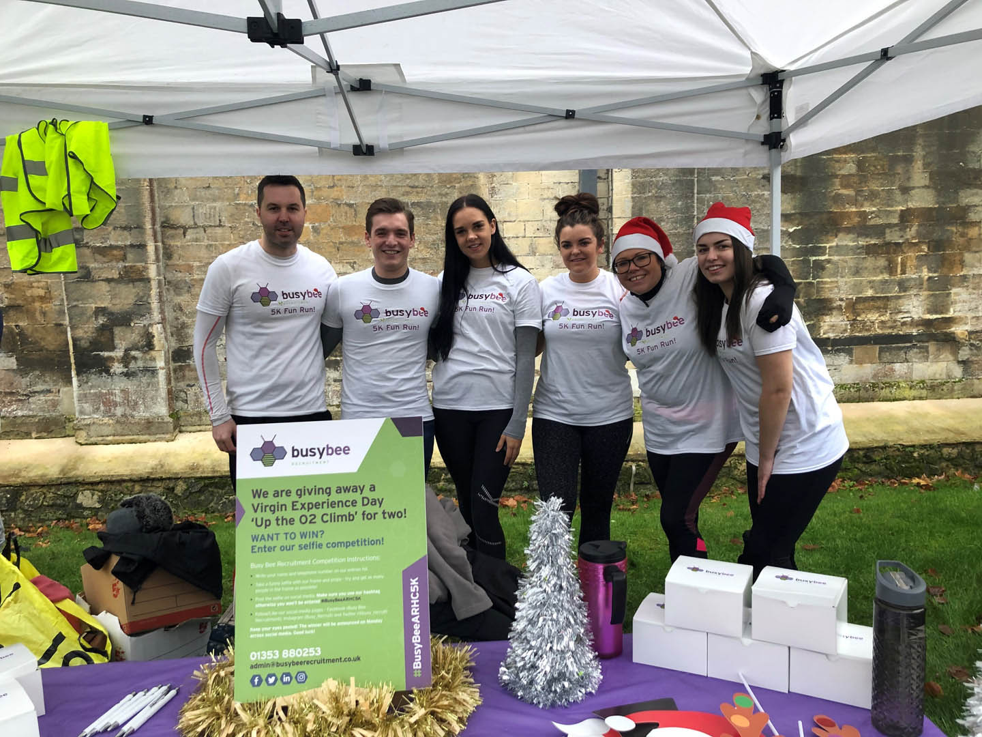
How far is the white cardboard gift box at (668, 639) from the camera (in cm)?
149.0
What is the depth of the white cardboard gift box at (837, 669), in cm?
134.6
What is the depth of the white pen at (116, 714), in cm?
135.0
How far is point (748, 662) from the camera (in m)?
1.414
